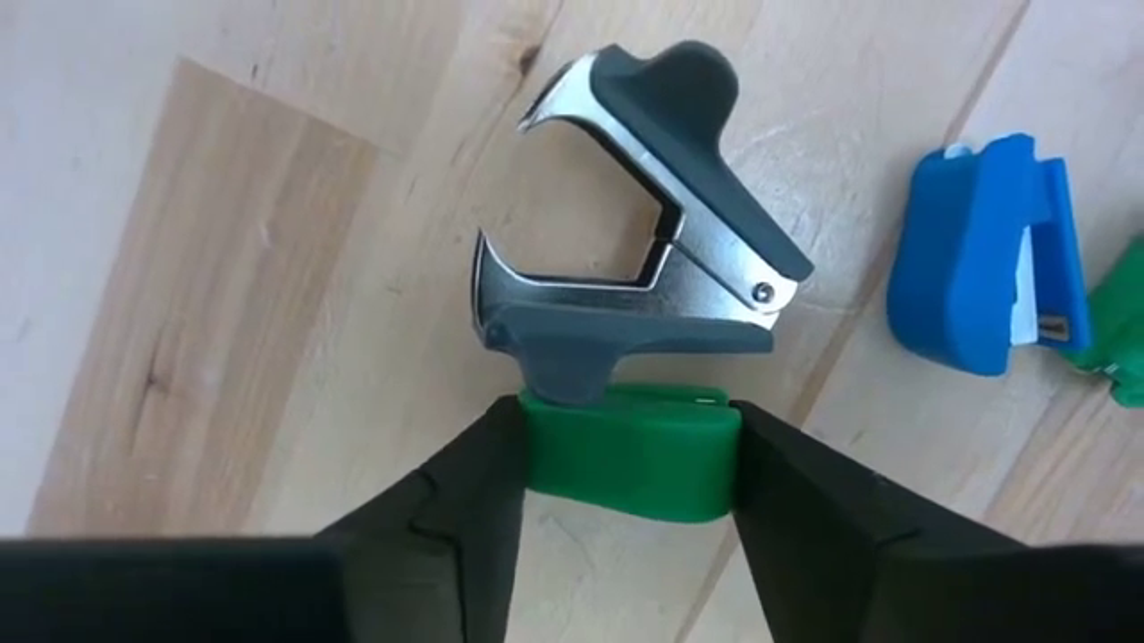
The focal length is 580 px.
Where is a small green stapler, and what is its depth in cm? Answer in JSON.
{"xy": [624, 458], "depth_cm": 9.3}
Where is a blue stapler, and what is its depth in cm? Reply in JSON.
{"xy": [984, 259], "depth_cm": 9.4}
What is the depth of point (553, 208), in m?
0.11
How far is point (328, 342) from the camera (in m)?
0.11
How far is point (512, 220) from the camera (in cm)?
10.7
